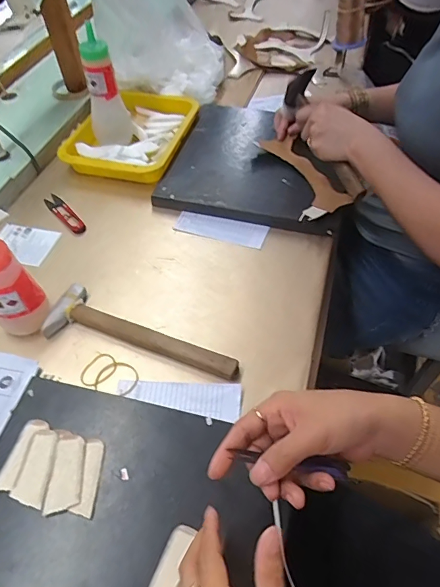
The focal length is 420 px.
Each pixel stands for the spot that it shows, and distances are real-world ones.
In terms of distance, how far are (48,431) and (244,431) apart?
0.729 ft

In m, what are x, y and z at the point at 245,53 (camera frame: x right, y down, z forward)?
(0.058, -0.549, 0.971)

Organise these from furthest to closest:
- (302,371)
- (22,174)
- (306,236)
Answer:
1. (22,174)
2. (306,236)
3. (302,371)

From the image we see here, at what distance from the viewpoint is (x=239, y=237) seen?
64.7 cm

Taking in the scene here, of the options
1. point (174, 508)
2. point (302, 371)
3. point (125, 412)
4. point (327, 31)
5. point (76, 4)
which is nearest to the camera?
point (174, 508)

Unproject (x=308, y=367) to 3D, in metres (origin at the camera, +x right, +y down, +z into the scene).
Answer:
(0.109, 0.092, 0.516)

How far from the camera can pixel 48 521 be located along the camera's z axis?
1.258 feet

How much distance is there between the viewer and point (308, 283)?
592 mm

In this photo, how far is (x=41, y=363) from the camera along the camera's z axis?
51.3cm

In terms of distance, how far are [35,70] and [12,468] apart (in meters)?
0.84

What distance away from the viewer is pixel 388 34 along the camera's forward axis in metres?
1.22

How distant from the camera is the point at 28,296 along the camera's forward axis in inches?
19.66

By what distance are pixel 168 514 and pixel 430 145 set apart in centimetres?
53.9

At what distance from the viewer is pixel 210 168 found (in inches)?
28.35

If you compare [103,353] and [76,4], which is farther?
[76,4]

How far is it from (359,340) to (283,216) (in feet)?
0.90

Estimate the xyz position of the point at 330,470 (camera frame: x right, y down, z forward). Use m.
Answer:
(0.087, 0.140, 0.328)

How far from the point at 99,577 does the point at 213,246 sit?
43.0cm

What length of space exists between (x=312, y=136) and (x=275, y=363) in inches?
12.73

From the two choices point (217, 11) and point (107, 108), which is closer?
point (107, 108)

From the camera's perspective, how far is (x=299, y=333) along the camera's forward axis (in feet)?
1.79

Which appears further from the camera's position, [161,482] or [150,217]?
[150,217]

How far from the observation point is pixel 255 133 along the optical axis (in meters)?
0.78
